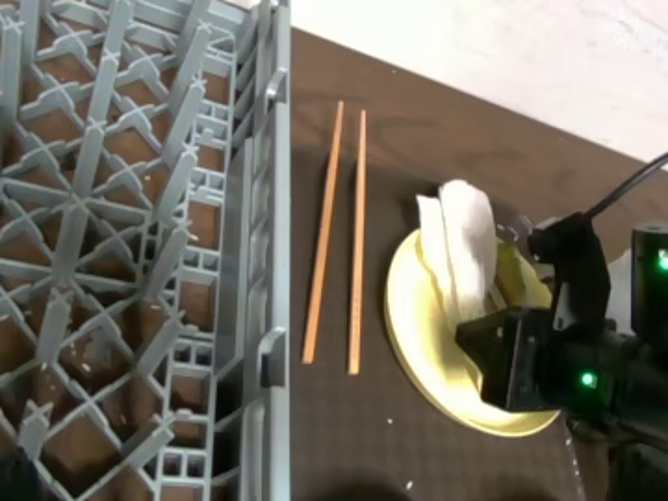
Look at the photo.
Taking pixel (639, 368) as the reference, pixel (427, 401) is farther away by 11.2 cm.
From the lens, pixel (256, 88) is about 43.8 cm away.
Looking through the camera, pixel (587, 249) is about 39.6 cm away.
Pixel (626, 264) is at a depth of 53.8 cm.
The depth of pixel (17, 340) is 33.4 cm.
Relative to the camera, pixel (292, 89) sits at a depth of 54.7 cm.
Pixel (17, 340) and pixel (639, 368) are 35.0 cm apart.
